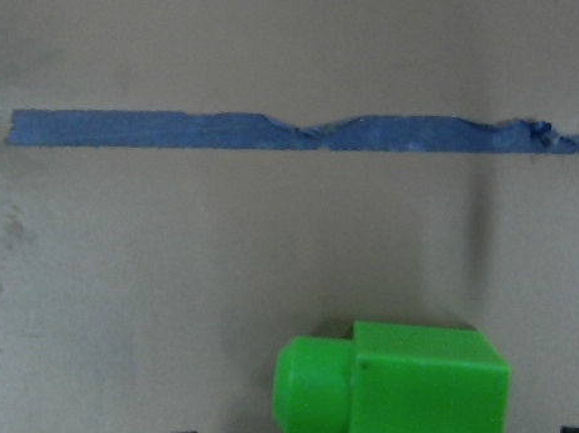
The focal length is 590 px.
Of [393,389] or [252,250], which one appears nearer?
[393,389]

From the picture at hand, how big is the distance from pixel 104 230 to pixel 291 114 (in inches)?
2.50

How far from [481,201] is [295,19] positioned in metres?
0.073

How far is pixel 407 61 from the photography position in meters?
0.163

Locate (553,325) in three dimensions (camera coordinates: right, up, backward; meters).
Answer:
(0.077, -0.032, -0.167)

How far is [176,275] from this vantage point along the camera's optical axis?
0.174 meters

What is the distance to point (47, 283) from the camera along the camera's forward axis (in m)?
0.177

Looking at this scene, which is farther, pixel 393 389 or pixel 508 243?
pixel 508 243

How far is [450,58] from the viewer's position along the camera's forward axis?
16.2 centimetres

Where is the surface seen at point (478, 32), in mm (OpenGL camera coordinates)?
(52, 51, -161)

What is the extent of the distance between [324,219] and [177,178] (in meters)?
0.043

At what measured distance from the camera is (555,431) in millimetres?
170

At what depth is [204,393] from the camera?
0.580ft

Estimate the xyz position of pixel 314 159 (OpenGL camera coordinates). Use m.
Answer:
(0.007, 0.016, -0.168)

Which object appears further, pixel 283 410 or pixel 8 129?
pixel 8 129

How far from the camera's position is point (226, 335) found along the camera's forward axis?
0.175 m

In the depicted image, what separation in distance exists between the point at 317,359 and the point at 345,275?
3.0 cm

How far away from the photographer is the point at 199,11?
0.166 m

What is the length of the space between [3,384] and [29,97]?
8.5 cm

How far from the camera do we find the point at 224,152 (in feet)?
0.556

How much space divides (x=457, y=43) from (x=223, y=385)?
0.120 m
